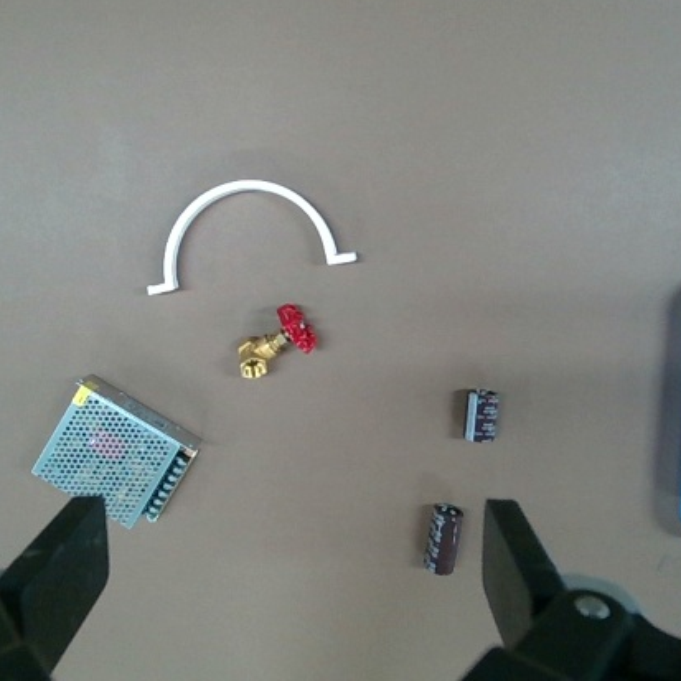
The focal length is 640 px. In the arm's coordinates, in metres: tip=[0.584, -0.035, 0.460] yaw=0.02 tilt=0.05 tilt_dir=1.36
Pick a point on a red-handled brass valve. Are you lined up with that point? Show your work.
Red-handled brass valve: pixel (258, 352)
Where the gripper would land: (320, 337)
Gap right in the picture ≈ -0.058 m
Gap up in the picture ≈ -0.010 m
Picture right, in the arm's axes = (cos(yaw), sin(yaw)) = (cos(0.02), sin(0.02)) = (1.000, 0.020)
Picture up, in the arm's axes = (-sin(yaw), cos(yaw)) = (-0.020, 1.000)
Move = gap right × picture right + gap up × picture up = -0.058 × (1.000, 0.020) + (-0.010) × (-0.020, 1.000) = (-0.058, -0.011) m
Target = tip + move = (0.584, -0.035) + (-0.058, -0.011) = (0.526, -0.046) m
Distance to move = √((-0.058)² + (-0.011)²) = 0.059 m
Lined up (within 0.02 m)? 0.059 ≥ 0.02, so no
